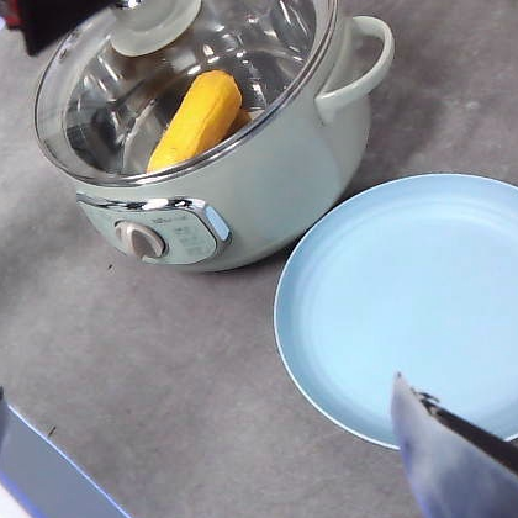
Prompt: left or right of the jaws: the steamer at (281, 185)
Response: Hmm, right.

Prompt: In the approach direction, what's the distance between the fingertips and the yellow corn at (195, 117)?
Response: 350mm along the approach axis.

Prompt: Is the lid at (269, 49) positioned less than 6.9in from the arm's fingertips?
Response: No.

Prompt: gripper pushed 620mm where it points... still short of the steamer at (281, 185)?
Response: No.

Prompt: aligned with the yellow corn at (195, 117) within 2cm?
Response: No.

